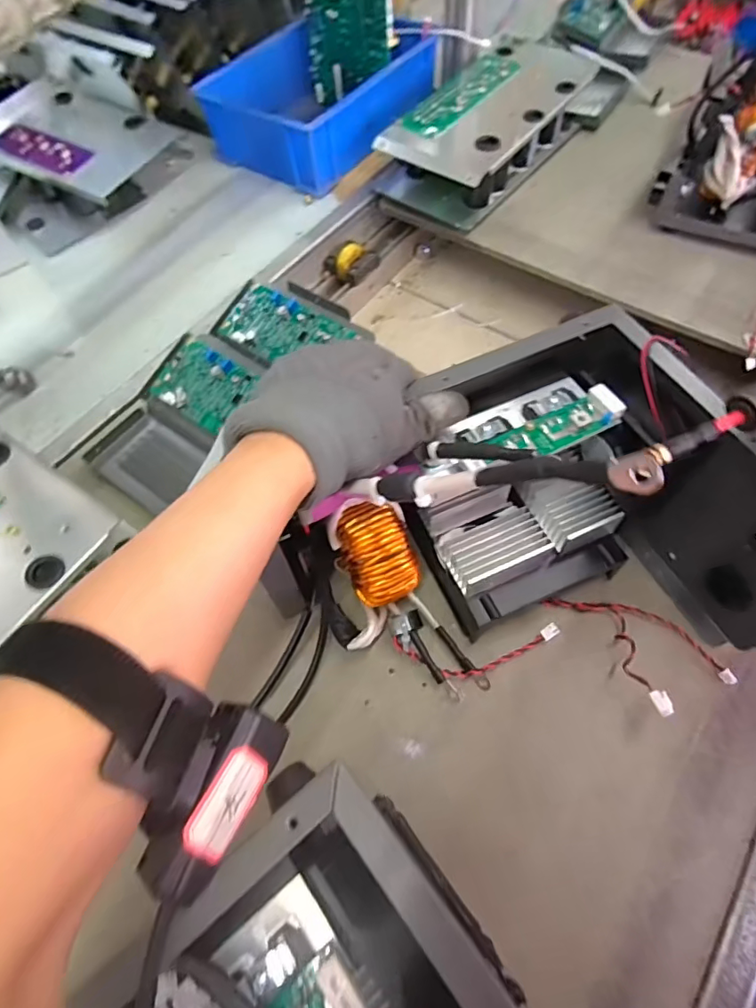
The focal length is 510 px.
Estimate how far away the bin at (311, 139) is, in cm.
70.7
